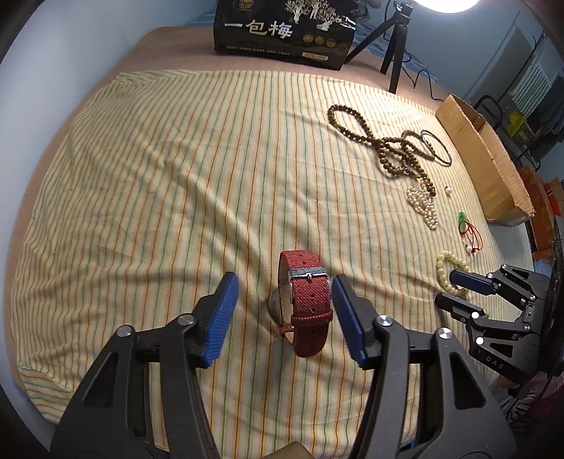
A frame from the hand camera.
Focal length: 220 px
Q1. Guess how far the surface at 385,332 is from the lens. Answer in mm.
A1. Around 68 mm

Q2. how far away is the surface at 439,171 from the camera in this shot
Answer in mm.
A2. Around 241 mm

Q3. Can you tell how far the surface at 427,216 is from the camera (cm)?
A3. Around 19.9 cm

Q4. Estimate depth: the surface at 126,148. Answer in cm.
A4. Around 16.9 cm

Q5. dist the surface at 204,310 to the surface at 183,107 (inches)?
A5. Around 8.6 in

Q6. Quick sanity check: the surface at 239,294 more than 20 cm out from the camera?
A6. No

